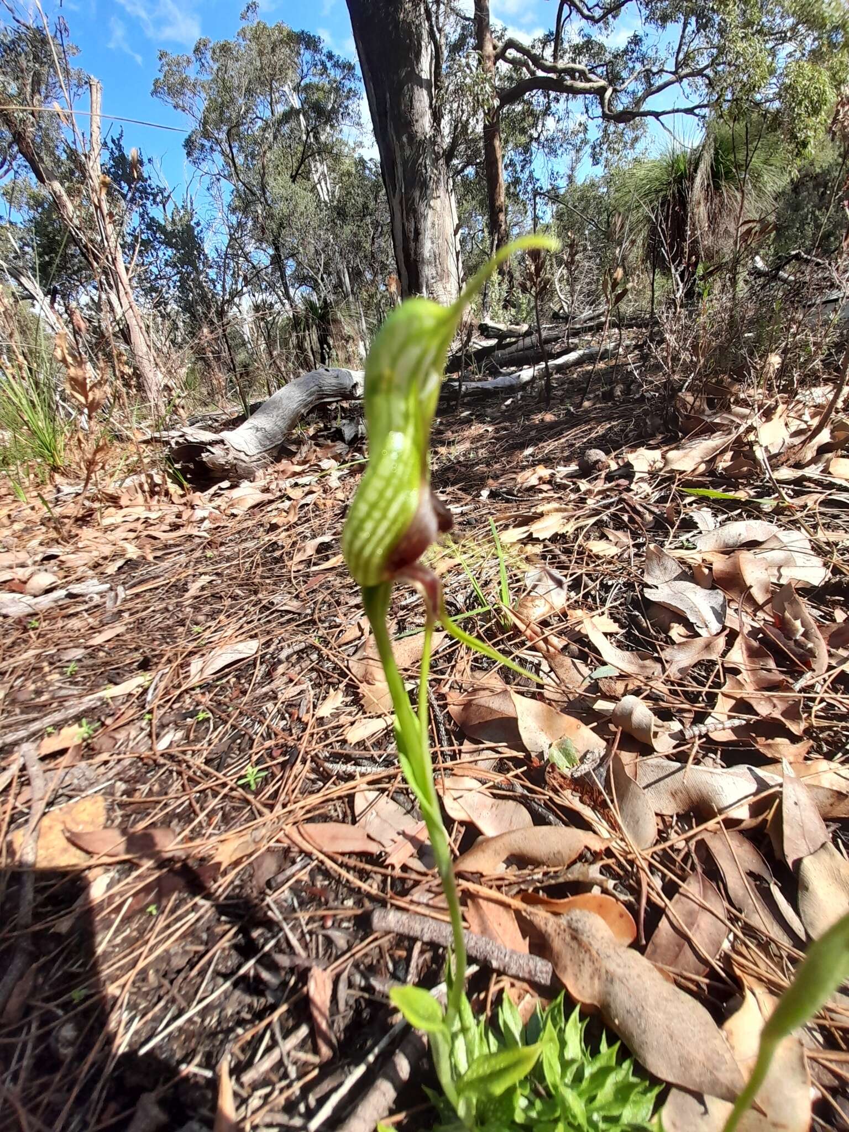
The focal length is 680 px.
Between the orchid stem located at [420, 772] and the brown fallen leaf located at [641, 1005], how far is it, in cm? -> 9.2
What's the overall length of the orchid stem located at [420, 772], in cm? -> 9.7
